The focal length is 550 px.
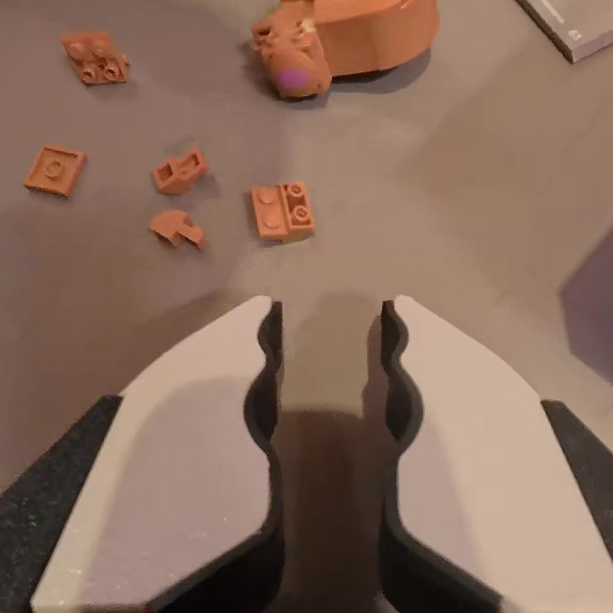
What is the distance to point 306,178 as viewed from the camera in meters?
0.177

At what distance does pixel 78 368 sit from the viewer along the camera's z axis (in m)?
0.166

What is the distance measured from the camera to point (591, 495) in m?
0.074

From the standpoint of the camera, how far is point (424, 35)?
0.166 meters

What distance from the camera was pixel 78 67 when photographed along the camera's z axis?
0.197 m

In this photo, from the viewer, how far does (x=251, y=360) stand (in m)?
0.103

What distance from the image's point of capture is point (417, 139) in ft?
0.579

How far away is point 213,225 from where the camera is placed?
6.92 inches

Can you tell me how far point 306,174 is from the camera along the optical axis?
178 mm
